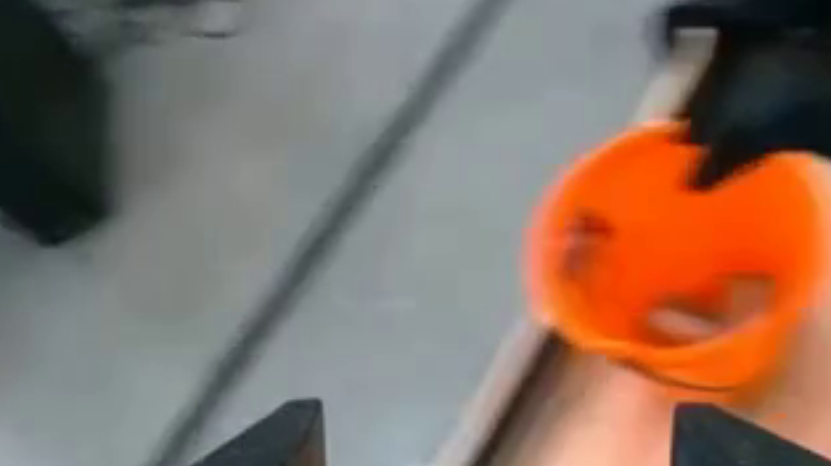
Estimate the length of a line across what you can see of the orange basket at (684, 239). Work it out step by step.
Real size ≈ 17.0 cm
Edge pixels: (554, 188), (807, 309)
Apparent size = √((807 - 554)² + (309 - 188)²) = 280 px
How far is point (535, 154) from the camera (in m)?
1.871
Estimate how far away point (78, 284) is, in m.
2.328
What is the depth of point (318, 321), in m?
1.891
